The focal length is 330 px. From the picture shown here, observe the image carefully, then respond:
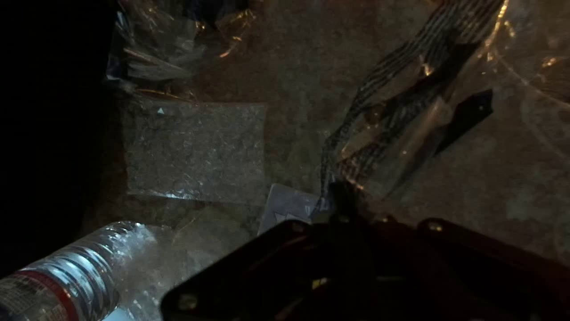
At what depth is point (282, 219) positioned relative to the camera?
0.855ft

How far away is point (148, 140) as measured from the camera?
0.277 m

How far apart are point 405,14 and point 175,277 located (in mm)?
285

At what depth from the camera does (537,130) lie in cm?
20.4

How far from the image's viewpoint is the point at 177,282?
303mm

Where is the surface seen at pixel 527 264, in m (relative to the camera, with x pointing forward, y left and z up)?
(0.099, -0.073, -0.031)

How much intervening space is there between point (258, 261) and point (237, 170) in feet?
0.551

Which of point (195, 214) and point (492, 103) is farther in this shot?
point (195, 214)

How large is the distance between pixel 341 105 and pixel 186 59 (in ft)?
0.358

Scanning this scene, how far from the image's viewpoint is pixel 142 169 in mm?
286

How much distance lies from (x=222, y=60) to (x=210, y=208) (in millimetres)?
121

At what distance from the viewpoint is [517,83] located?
0.201 m

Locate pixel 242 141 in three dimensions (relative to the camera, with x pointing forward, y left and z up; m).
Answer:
(0.257, 0.035, 0.016)

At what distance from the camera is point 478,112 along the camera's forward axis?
20.9cm

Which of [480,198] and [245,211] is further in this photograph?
[245,211]

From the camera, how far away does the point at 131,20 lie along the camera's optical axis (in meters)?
0.200

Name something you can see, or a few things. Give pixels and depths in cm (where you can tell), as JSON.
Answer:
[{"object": "cable", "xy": [378, 142]}, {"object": "clear flat packet", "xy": [196, 151]}, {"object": "grey card", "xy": [290, 205], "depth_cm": 25.7}]
